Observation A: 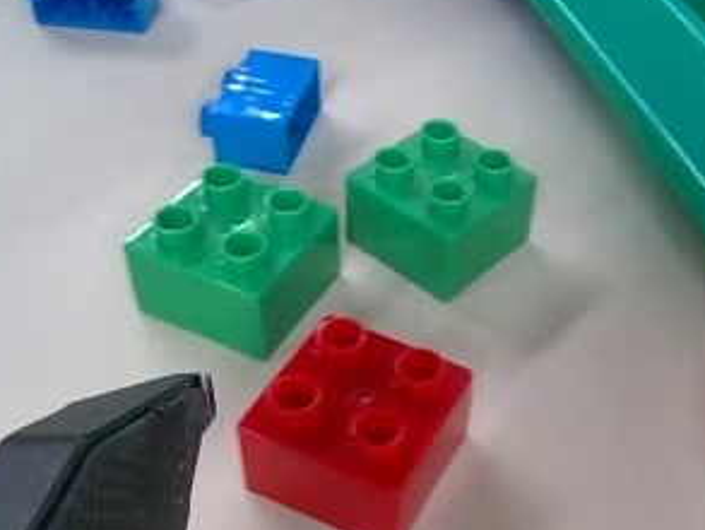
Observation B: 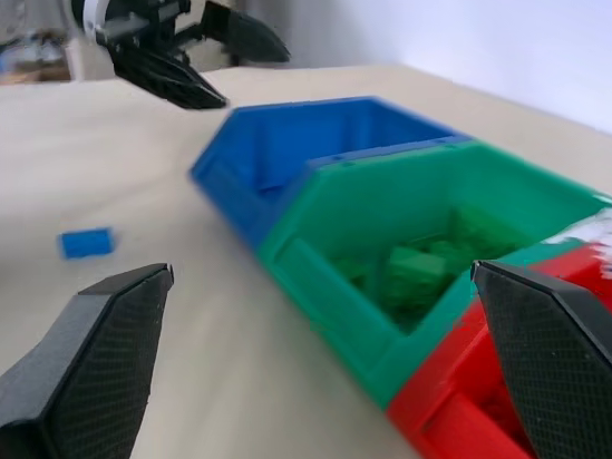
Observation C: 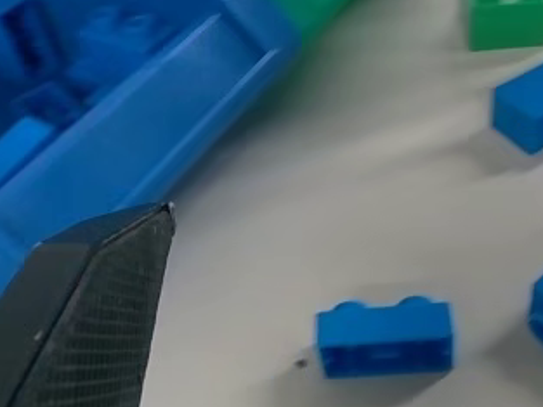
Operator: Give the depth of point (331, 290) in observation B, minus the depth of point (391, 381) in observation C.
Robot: 5.6 centimetres
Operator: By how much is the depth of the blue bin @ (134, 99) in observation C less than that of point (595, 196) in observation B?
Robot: 7.0 centimetres
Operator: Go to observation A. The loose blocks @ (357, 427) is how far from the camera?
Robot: about 16.0 centimetres
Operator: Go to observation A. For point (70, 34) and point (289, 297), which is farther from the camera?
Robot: point (70, 34)
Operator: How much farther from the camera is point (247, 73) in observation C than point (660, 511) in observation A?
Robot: 3.7 centimetres
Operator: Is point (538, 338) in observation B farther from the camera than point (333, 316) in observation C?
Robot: no
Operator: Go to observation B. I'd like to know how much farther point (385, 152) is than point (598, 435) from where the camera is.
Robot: about 21.7 centimetres
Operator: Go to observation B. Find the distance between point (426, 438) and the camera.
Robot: about 16.6 centimetres
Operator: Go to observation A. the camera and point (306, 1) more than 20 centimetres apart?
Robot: yes
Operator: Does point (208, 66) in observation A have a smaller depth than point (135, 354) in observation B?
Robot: no
